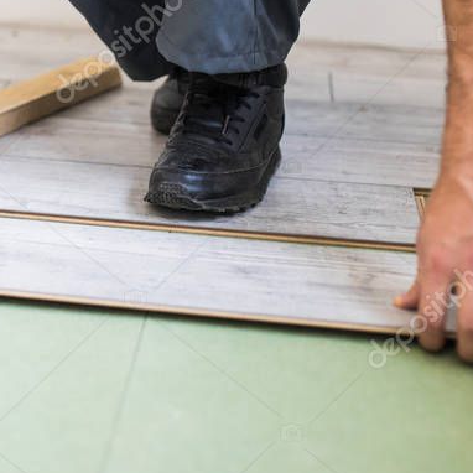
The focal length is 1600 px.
**Question:** How far back from the lens is the black sneaker at (222, 143)?
**Answer:** Depth: 1.56 m.

**Question:** What's the depth of the wooden block in this frame?
**Answer:** Around 1.87 m.

